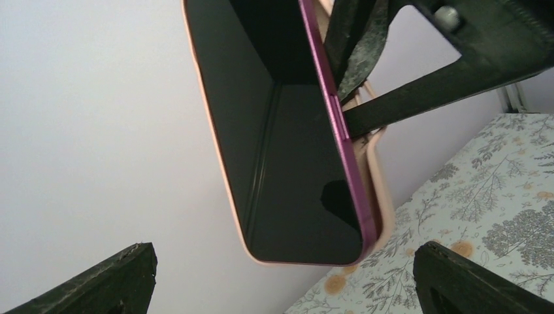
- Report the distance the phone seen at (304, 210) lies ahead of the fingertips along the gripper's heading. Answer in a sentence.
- Moving straight along its axis, the tool tip reaches the level of the phone seen at (304, 210) after 2.1 centimetres.
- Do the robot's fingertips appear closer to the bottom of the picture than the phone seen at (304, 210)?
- Yes.
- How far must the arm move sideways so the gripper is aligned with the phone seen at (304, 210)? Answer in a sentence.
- Lining my fingers up with the phone seen at (304, 210) takes a sideways move of 0.8 centimetres to the right.
